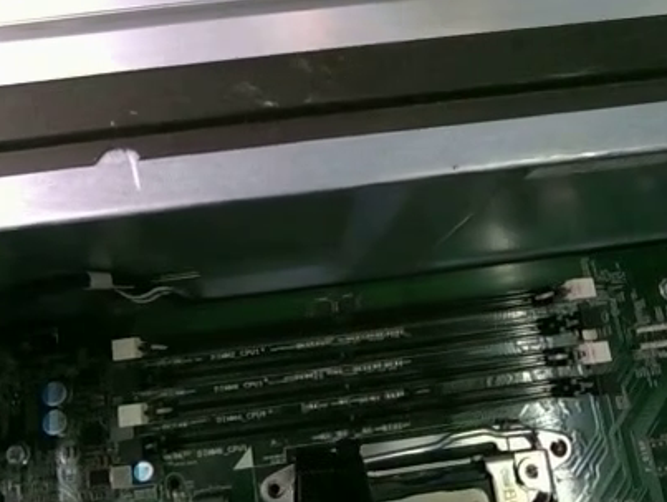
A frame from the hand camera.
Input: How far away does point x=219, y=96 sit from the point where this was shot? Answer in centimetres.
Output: 8.1 cm
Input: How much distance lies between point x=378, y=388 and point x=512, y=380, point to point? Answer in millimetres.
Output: 45 mm
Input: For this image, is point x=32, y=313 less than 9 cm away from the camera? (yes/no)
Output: no
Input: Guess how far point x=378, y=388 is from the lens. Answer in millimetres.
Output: 222 mm
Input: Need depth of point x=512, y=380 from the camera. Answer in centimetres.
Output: 22.6 cm
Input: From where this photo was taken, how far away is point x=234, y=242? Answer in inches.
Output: 6.4 in
